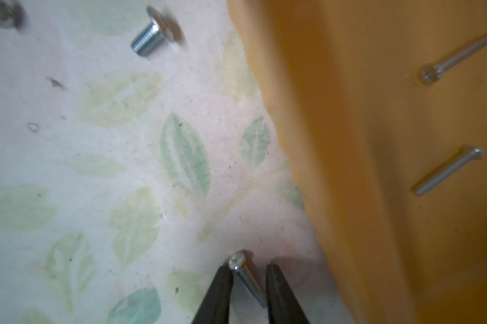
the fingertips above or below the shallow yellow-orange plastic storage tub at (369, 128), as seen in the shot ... below
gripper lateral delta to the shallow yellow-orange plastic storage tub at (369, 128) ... 6.4cm right
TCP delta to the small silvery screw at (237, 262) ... 0.4cm left / 0.5cm up / 0.2cm forward
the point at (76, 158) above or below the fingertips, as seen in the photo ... above
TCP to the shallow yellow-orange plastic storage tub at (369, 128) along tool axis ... 3.1cm
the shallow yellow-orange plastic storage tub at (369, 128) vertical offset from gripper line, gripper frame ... 6.3cm up
